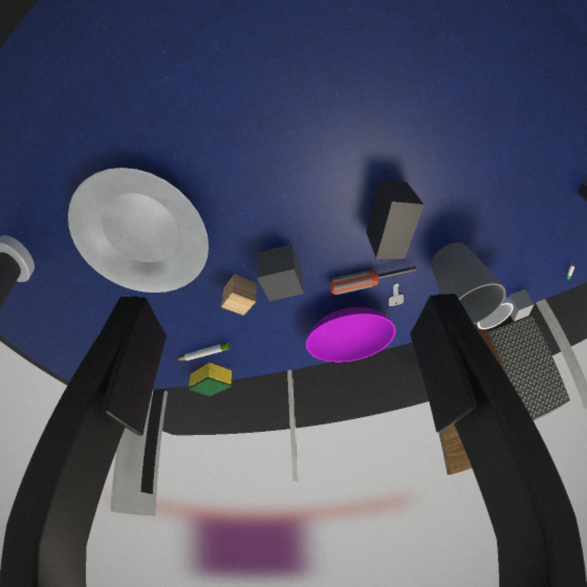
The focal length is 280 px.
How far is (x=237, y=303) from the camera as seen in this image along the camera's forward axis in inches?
14.25

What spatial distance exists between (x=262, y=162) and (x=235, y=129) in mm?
44

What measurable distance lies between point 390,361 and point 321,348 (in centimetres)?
248.3

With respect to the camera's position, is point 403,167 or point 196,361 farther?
point 196,361

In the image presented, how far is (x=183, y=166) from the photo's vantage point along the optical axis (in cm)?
24.8

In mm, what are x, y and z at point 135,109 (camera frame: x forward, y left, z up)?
(194, 148, 173)

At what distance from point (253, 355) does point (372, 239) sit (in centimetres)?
34.7

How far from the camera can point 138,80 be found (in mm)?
173

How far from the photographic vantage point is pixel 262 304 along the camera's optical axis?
421 mm

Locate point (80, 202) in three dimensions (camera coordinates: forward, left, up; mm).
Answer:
(241, 241, 102)

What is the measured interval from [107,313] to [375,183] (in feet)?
1.544

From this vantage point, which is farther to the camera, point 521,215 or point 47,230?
point 521,215

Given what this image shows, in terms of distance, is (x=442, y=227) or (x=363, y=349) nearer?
(x=442, y=227)

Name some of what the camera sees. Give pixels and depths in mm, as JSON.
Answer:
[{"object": "cup", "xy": [465, 278], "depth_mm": 293}, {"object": "bowl", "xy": [350, 334], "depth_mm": 494}, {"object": "key", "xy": [395, 296], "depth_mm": 417}, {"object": "screwdriver", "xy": [362, 280], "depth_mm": 363}, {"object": "block", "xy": [280, 273], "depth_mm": 311}, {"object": "plate", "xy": [137, 231], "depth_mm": 297}]

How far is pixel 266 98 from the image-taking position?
0.670 feet

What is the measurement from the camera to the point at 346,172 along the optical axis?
26.6cm

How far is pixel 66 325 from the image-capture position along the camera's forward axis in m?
0.447

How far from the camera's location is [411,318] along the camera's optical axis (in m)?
0.474
